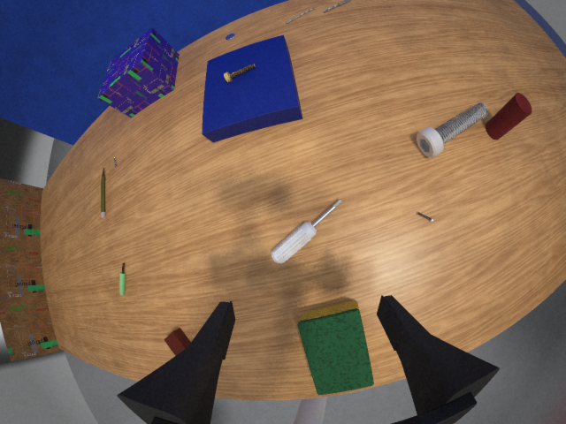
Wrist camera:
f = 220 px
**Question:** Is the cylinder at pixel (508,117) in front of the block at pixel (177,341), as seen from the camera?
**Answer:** Yes

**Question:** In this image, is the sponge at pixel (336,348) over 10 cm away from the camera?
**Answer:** Yes

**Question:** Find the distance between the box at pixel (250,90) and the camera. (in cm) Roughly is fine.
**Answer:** 24 cm

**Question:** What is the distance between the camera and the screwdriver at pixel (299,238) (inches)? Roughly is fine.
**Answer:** 8 in

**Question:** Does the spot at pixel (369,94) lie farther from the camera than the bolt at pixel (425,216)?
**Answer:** Yes

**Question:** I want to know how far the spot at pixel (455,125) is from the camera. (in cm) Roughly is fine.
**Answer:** 18 cm

